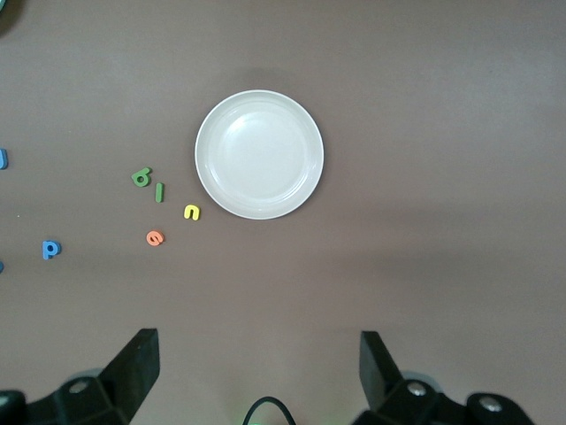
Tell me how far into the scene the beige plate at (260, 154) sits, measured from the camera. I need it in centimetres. 55.1 centimeters
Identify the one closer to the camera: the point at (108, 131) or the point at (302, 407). The point at (108, 131)
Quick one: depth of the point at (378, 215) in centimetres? 57.8 centimeters
